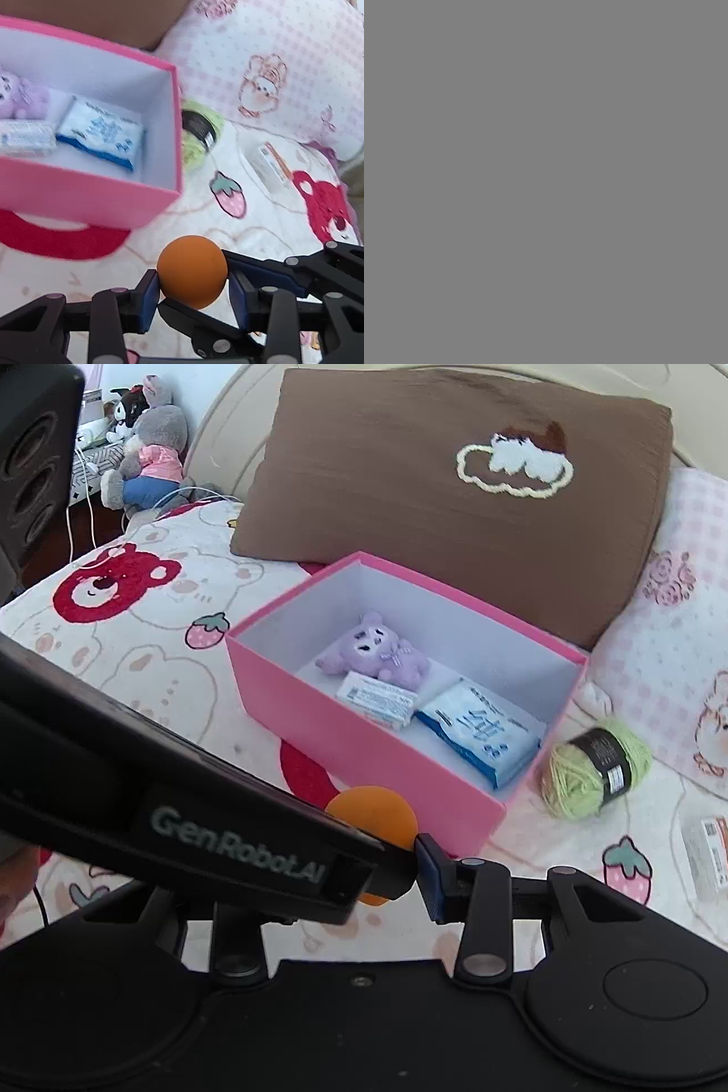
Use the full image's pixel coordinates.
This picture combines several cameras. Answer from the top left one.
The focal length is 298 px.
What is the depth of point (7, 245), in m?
0.273
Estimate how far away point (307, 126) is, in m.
0.632
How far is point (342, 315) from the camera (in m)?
0.079
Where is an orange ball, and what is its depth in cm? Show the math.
Location: (191, 270)
Edge pixels: (178, 301), (206, 237)
Span in pixels = √((206 - 178)² + (301 - 237)²) = 70 px
Physical span ≈ 3.6 cm
Depth = focal length × physical span / span in pixels = 298 × 3.6 / 70 = 15.3 cm
